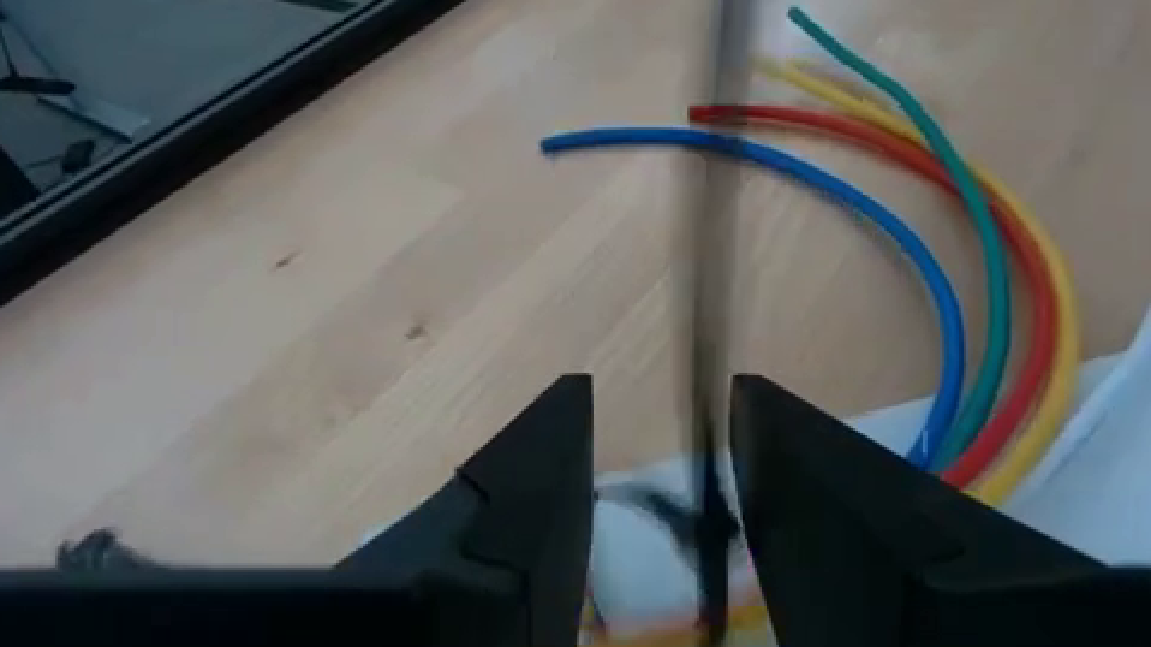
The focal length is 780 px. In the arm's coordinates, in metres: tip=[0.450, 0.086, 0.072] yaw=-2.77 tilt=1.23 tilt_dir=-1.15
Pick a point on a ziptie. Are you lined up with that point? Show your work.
Ziptie: pixel (714, 150)
Where the gripper would land if it went straight down: (703, 636)
Error right in the image: about 0.021 m
Error up in the image: about 0.161 m
Image right, in the arm's axes = (cos(yaw), sin(yaw)) = (cos(-2.77), sin(-2.77)) = (-0.932, -0.363)
Image up, in the arm's axes = (-sin(yaw), cos(yaw)) = (0.363, -0.932)
Move = error right * image right + error up * image up = 0.021 * (-0.932, -0.363) + 0.161 * (0.363, -0.932) = (0.039, -0.158) m
Target = tip + move = (0.450, 0.086) + (0.039, -0.158) = (0.489, -0.072) m
Distance to move = sqrt(0.039^2 + (-0.158)^2) = 0.163 m
Lined up (within 0.02 m)? 0.163 >= 0.02, so no
